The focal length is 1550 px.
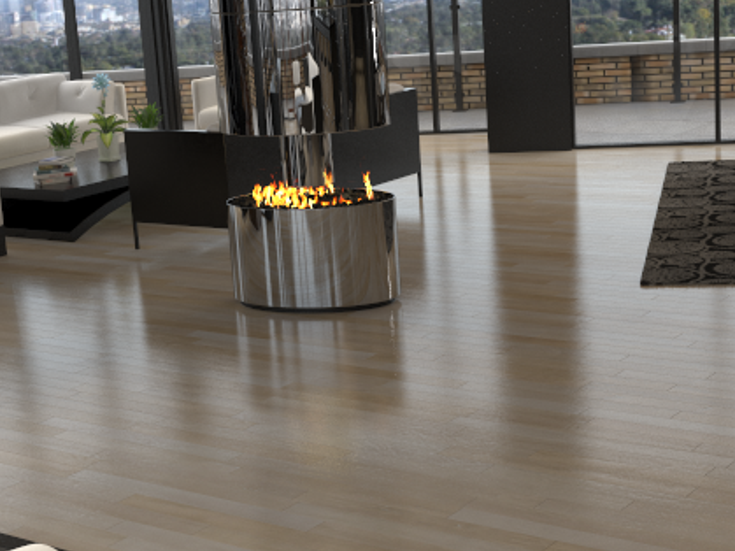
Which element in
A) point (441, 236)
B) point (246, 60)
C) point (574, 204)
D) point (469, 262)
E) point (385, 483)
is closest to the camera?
point (385, 483)

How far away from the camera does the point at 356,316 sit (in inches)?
298

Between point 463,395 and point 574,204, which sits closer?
point 463,395

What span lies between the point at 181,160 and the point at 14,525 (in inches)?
173

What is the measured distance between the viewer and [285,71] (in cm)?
741

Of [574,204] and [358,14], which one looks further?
[574,204]

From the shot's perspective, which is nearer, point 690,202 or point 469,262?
point 469,262

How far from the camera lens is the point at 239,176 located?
911 centimetres

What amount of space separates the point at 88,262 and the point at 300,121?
238 cm

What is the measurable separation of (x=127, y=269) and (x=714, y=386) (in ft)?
13.2

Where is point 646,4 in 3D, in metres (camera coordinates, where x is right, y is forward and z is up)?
(2.12, 12.03, 2.06)

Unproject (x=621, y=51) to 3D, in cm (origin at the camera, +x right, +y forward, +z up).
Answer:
(195, 1215, 172)

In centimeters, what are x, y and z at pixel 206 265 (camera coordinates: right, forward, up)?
(-94, 896, 6)

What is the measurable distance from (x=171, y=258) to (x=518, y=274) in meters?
2.21

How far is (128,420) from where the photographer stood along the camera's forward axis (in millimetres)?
6149

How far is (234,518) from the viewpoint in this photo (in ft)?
16.5

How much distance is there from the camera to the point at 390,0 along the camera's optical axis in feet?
44.9

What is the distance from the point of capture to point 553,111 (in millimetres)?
12263

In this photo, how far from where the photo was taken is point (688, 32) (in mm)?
12010

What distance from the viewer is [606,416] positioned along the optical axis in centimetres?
584

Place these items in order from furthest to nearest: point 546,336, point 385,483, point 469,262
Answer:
1. point 469,262
2. point 546,336
3. point 385,483

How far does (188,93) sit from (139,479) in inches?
363

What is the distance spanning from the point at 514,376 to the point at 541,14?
623cm
